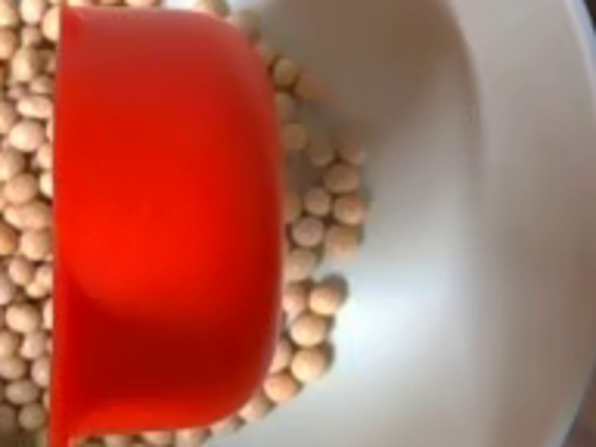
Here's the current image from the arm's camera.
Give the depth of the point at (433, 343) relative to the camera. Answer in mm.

approximately 192 mm

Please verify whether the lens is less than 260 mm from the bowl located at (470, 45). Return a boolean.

true

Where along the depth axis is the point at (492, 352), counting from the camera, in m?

approximately 0.172 m

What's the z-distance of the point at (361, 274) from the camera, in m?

approximately 0.214 m

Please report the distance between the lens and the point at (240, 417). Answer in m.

approximately 0.213 m

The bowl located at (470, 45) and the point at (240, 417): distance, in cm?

approximately 8.8 cm

